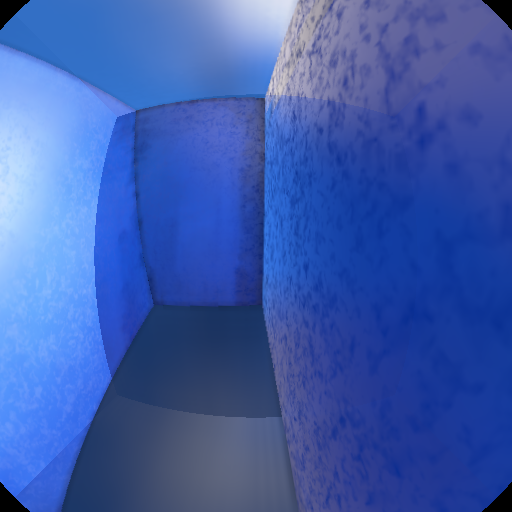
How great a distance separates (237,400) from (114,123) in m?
1.71

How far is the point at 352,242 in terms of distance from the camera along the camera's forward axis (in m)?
0.28

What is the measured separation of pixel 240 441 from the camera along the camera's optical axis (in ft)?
2.06

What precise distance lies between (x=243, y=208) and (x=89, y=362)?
4.399 ft

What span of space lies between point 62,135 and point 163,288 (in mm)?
1338

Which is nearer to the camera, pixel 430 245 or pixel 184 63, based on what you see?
pixel 430 245

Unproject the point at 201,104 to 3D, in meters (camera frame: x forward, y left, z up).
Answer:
(1.117, 0.376, 1.044)

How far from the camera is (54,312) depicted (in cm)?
53.0

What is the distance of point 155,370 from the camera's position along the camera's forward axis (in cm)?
97.0

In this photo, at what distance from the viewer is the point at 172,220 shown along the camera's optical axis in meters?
1.39

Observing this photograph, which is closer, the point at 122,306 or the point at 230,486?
the point at 230,486

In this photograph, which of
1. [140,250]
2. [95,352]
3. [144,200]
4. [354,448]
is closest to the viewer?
[354,448]

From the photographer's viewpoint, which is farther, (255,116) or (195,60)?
(255,116)

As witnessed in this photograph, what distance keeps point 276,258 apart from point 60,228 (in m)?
1.01

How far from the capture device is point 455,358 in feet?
0.30

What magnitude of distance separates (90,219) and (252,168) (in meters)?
1.05

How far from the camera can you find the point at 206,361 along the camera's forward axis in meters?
1.09

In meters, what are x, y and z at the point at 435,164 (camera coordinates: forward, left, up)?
(0.113, -0.150, 0.076)

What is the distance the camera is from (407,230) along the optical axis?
0.530 ft

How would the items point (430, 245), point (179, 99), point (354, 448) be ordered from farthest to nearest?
1. point (179, 99)
2. point (354, 448)
3. point (430, 245)

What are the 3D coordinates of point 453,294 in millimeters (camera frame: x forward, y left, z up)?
(104, -152, -30)

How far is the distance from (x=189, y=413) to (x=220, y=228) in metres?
1.18

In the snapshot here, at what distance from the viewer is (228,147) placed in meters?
1.25
